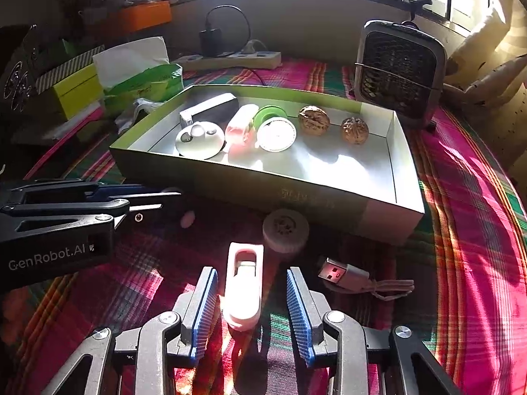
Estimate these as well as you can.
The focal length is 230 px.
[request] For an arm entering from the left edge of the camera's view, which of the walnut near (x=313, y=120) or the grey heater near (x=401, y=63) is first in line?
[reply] The walnut.
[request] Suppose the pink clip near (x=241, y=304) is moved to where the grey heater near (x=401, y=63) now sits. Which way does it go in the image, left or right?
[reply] Right.
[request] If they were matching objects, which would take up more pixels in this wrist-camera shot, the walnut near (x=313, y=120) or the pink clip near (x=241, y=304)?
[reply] The pink clip.
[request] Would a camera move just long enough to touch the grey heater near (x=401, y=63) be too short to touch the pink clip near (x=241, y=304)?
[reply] No.
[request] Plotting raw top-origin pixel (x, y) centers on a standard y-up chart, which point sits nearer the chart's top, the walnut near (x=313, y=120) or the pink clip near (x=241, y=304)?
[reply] The pink clip.
